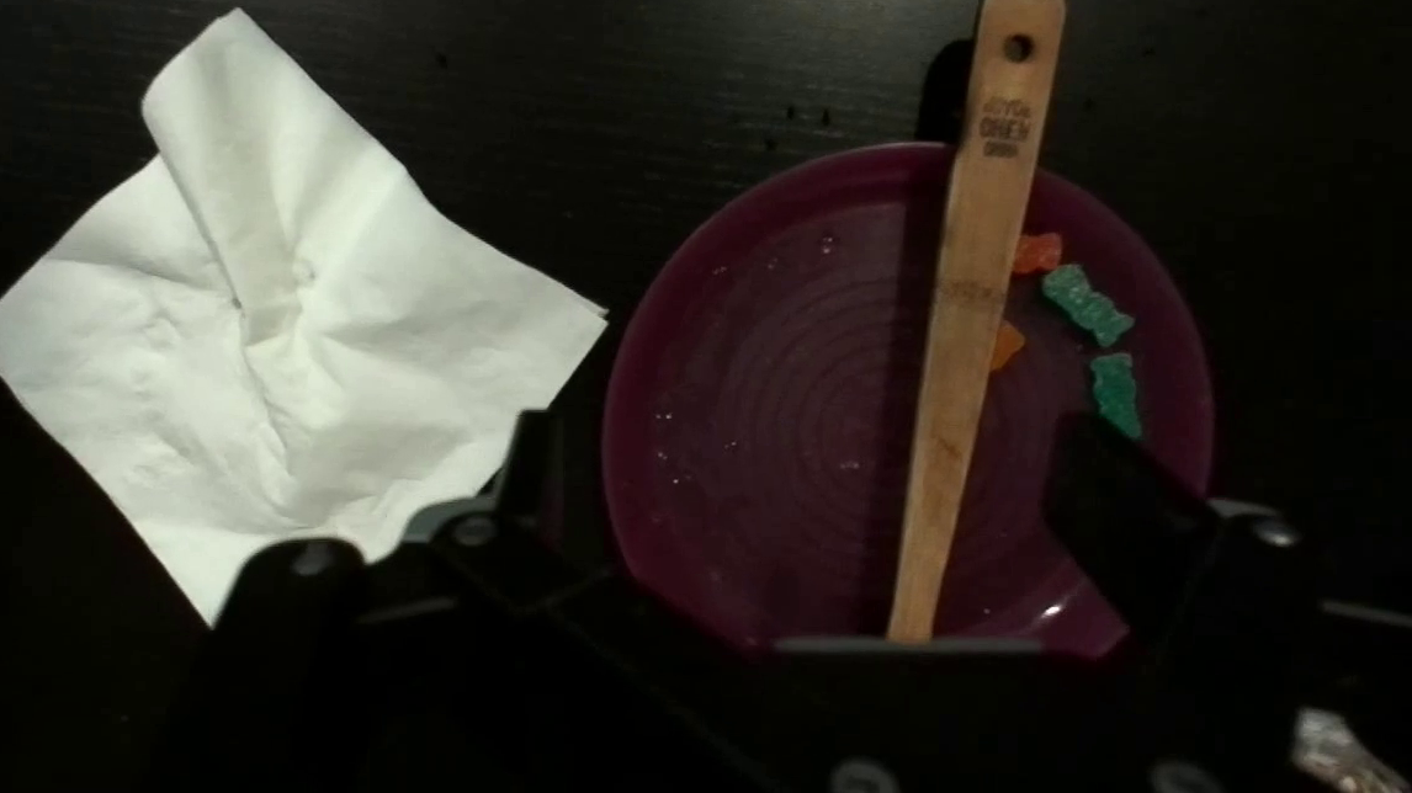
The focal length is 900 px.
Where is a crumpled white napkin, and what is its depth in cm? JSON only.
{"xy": [316, 324], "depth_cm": 29.1}
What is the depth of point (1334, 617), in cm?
10.4
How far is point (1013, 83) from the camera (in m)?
0.243
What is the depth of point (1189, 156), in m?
0.281
